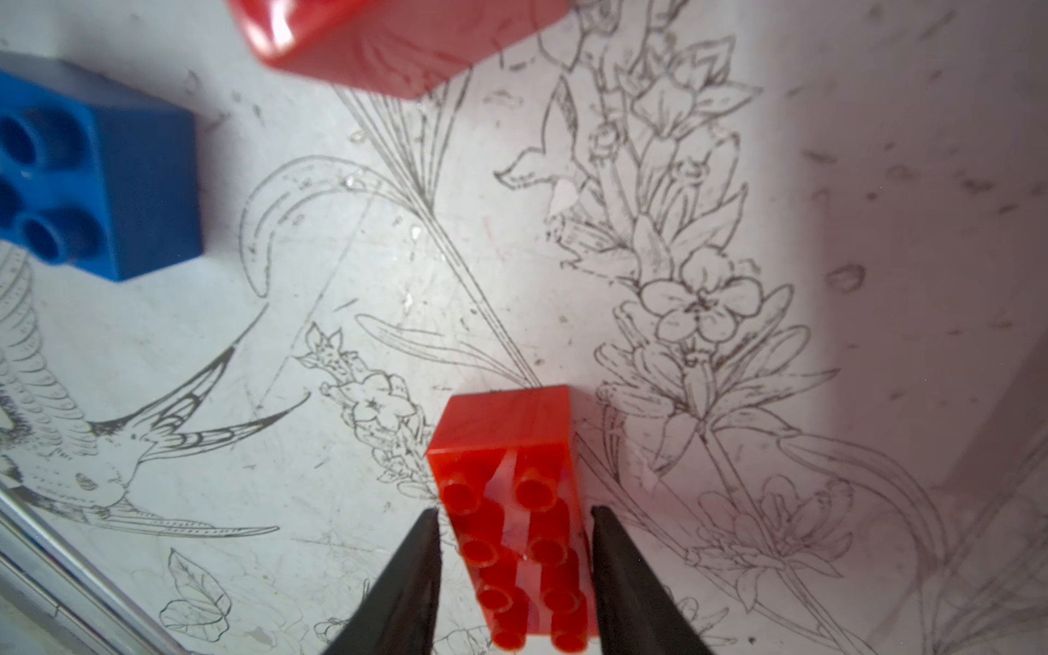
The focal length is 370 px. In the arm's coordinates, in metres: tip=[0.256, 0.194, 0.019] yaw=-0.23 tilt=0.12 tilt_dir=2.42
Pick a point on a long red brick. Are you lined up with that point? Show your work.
Long red brick: at (505, 431)
Where the gripper would land: (516, 531)
Gap right in the image ≈ -0.003 m
Gap up in the image ≈ 0.032 m
Image right, in the arm's axes = (cos(yaw), sin(yaw)) = (cos(-0.23), sin(-0.23)) = (0.974, -0.228)
Image up, in the arm's axes = (-sin(yaw), cos(yaw)) = (0.228, 0.974)
Move = gap right · image right + gap up · image up = -0.003 · (0.974, -0.228) + 0.032 · (0.228, 0.974) = (0.004, 0.032) m
Target = tip + move = (0.256, 0.194) + (0.004, 0.032) = (0.260, 0.226) m
Distance to move = √(0.004² + 0.032²) = 0.032 m
Lined up (within 0.02 m)? 0.032 ≥ 0.02, so no
